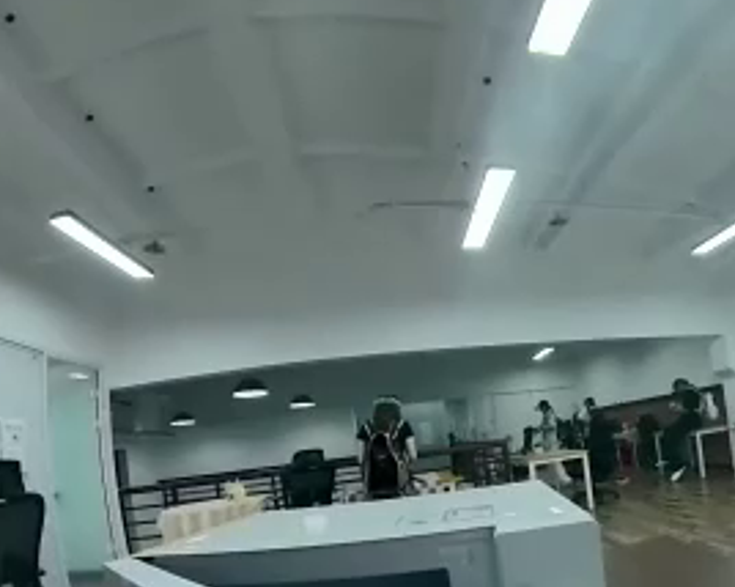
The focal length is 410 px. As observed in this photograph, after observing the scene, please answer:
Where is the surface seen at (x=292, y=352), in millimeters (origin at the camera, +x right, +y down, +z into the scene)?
(-892, 662, 5108)

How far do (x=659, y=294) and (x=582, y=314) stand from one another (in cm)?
122.9

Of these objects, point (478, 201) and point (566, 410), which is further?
point (566, 410)

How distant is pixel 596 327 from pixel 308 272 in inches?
143.70

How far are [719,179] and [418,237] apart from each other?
3497mm

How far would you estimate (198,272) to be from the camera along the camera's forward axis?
5.483 metres

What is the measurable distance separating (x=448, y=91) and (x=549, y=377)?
3970 millimetres

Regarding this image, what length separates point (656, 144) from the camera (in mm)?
3213

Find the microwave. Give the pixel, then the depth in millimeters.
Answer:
(445, 547), 291 millimeters

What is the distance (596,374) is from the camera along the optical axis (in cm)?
524.7

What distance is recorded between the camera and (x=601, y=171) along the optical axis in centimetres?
355.4

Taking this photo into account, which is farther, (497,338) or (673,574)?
(497,338)

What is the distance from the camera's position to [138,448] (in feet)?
18.659

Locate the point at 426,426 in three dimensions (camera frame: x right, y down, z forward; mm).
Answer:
(736, 1768, 5455)

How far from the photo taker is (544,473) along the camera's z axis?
189.98 inches

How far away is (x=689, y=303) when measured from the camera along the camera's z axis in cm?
470.6

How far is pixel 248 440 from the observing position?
18.886 ft

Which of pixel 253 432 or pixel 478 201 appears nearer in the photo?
pixel 478 201
